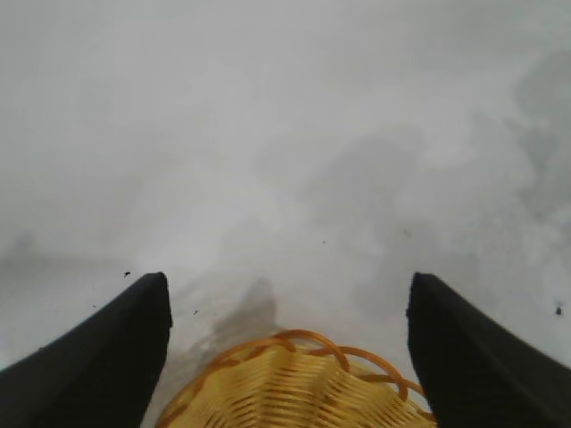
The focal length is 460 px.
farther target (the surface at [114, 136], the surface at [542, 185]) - the surface at [542, 185]
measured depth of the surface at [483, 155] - 0.303 metres
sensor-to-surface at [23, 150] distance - 0.226 metres
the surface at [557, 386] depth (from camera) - 0.072 metres
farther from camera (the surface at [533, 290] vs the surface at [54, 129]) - the surface at [533, 290]
